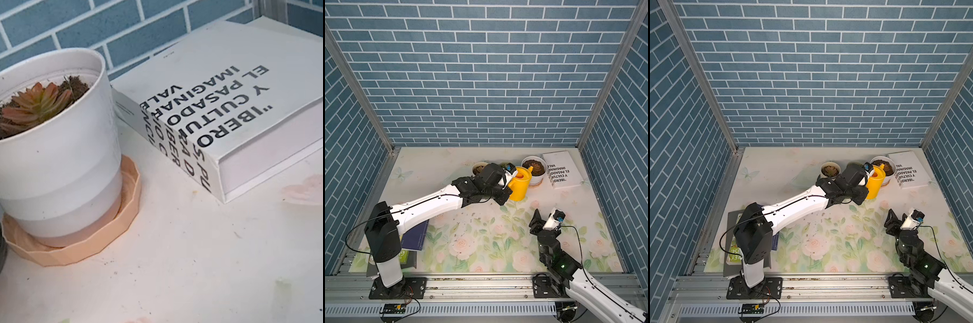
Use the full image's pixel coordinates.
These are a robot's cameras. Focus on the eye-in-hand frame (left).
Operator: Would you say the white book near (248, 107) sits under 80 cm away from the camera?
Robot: yes
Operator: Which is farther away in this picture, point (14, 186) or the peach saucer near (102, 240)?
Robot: peach saucer near (102, 240)
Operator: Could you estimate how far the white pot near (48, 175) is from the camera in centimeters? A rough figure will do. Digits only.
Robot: 27
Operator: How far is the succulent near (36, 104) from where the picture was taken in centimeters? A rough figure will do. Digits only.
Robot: 31
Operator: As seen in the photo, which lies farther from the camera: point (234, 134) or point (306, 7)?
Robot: point (306, 7)
